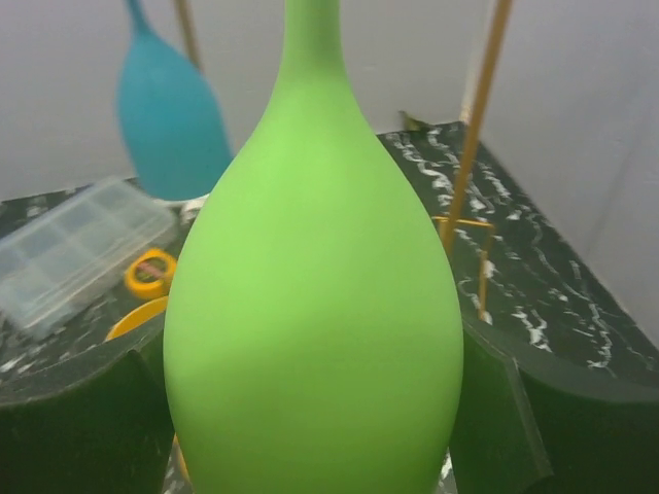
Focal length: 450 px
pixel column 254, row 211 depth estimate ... 3.2 in
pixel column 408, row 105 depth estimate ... 27.8 in
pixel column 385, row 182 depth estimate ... 3.4 in
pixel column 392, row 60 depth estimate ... 25.5 in
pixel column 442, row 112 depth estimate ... 28.7 in
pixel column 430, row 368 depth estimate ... 3.5 in
